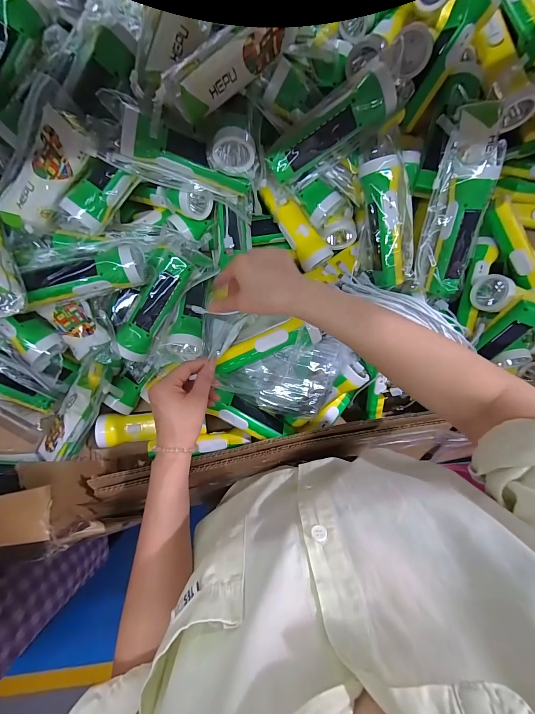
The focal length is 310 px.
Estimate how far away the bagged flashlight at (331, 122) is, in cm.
40.2
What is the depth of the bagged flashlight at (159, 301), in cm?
45.1
